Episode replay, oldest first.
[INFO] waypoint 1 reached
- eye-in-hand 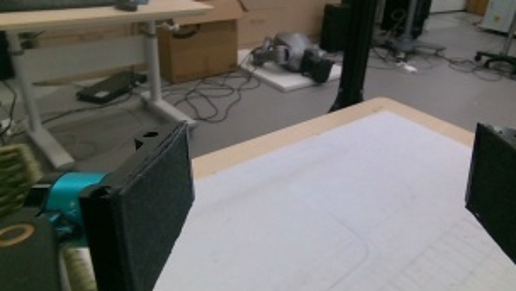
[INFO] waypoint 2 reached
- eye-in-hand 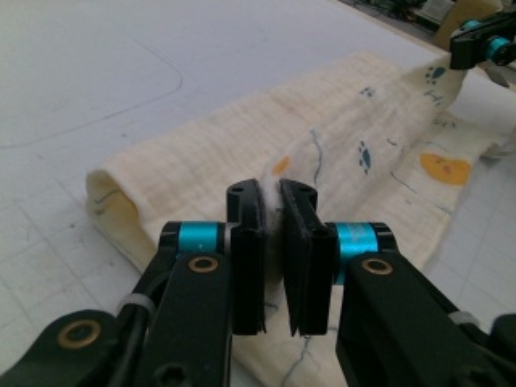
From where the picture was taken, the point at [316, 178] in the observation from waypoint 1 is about 20 inches away.
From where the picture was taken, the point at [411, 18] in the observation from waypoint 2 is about 119 inches away.
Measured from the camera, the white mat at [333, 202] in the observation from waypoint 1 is 19 inches away.
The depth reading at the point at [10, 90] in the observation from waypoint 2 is 8 inches.
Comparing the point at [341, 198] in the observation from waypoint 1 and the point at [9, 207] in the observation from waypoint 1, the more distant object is the point at [341, 198] in the observation from waypoint 1.
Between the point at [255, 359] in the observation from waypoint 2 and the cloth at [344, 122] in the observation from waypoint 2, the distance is 5 inches.
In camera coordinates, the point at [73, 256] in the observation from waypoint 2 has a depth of 5 inches.
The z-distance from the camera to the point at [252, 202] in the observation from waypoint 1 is 19 inches.
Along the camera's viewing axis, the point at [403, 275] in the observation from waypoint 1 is 15 inches out.
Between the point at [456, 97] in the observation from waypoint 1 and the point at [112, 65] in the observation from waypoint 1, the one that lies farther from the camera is the point at [456, 97] in the observation from waypoint 1.
